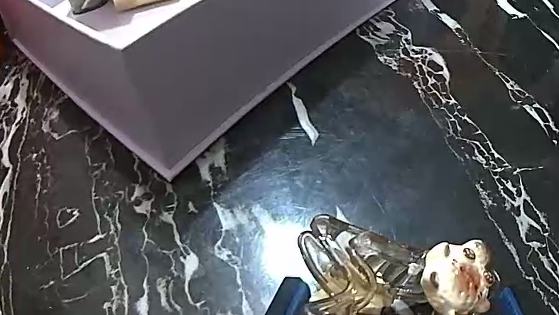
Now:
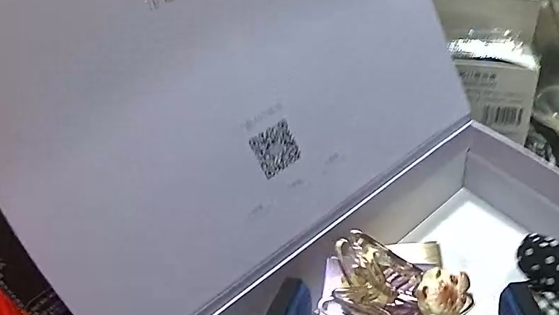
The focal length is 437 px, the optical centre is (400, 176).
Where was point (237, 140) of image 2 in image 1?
out of view
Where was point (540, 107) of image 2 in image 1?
out of view
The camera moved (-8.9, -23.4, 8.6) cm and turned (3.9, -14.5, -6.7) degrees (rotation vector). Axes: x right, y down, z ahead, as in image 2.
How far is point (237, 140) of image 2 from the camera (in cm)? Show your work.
Match in image 1: out of view, so can't triangulate
Depth ≈ 16.8 cm
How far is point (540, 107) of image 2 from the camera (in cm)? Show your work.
Match in image 1: out of view, so can't triangulate
Depth ≈ 32.1 cm
